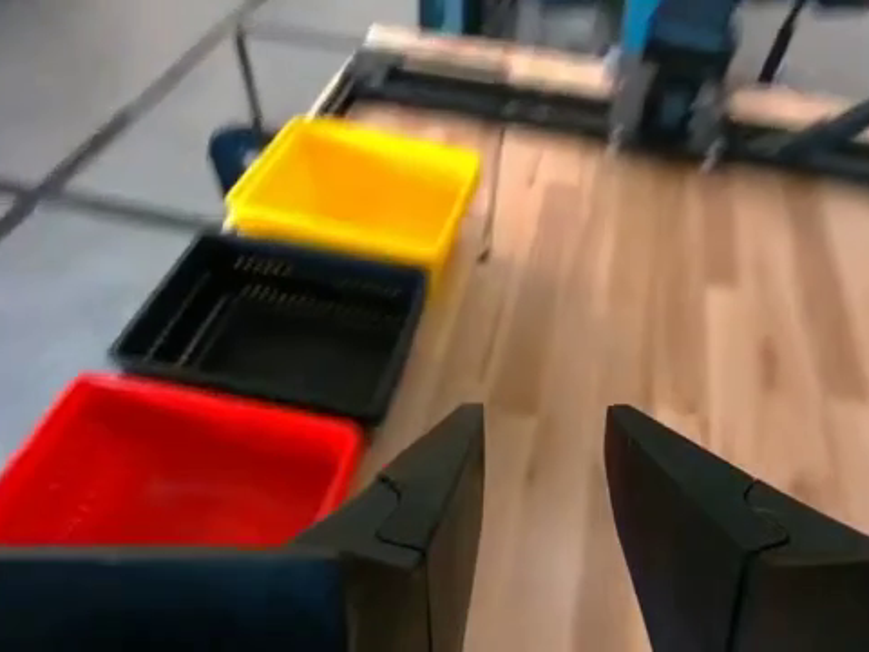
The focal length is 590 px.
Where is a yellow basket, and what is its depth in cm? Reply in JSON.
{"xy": [355, 189], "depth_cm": 49.2}
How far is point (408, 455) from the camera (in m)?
0.082
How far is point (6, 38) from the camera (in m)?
2.370
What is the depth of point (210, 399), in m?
0.297
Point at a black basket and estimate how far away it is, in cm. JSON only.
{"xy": [274, 323], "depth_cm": 45.4}
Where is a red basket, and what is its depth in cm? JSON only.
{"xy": [154, 464], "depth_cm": 34.8}
